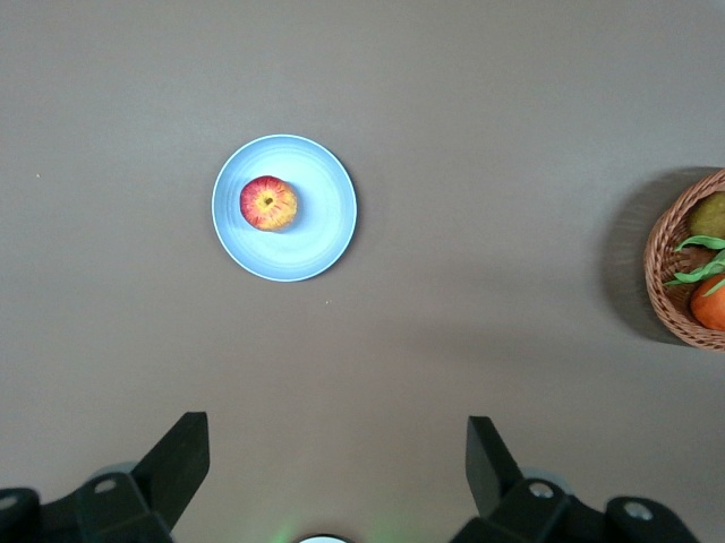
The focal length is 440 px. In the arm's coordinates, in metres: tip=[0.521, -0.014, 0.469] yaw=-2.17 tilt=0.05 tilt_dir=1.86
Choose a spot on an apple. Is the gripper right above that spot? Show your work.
Apple: pixel (269, 203)
Going straight down, the gripper lands at: (369, 277)
Offset right in the image ≈ -0.126 m
Offset up in the image ≈ 0.106 m
Image right, in the arm's axes = (cos(yaw), sin(yaw)) = (cos(-2.17), sin(-2.17)) = (-0.564, -0.826)
Image up, in the arm's axes = (-sin(yaw), cos(yaw)) = (0.826, -0.564)
Move = offset right * image right + offset up * image up = -0.126 * (-0.564, -0.826) + 0.106 * (0.826, -0.564) = (0.159, 0.044) m
Target = tip + move = (0.521, -0.014) + (0.159, 0.044) = (0.680, 0.030) m
Distance to move = sqrt(0.159^2 + 0.044^2) = 0.165 m
Lined up (within 0.02 m)? 0.165 >= 0.02, so no
